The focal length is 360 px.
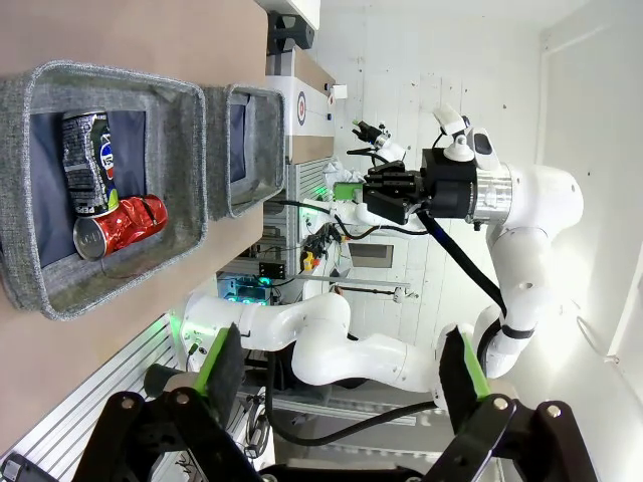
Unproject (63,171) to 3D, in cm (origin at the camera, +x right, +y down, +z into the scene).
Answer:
(-27.5, -7.9, 31.1)

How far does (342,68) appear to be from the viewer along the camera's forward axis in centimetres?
320.5

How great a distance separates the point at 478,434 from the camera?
0.087 m

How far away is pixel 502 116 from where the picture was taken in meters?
2.985

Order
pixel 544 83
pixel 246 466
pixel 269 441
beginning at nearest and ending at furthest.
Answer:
pixel 246 466, pixel 269 441, pixel 544 83

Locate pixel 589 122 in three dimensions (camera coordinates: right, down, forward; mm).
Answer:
(2005, -941, 2137)

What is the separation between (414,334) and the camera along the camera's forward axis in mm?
3731

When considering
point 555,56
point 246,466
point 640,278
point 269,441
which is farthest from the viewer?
point 555,56

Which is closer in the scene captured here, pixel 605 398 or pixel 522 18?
pixel 605 398

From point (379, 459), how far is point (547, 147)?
330.0 centimetres

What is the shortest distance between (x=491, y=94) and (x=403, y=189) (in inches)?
125.66

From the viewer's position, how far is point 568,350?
7.382ft

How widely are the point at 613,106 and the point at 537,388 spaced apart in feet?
7.623

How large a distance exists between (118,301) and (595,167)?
285.6 centimetres

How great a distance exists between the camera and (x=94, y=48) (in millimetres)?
318

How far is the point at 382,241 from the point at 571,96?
2067mm

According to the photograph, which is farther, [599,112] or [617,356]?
[599,112]

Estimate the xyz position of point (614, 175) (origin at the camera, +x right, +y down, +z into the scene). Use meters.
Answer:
(1.933, -0.473, 1.856)

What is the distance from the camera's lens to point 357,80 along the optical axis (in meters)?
3.206

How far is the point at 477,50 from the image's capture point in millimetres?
2875

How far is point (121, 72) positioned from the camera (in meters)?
0.286

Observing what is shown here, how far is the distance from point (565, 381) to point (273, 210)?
7.969 ft

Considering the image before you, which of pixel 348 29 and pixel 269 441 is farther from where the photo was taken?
pixel 348 29
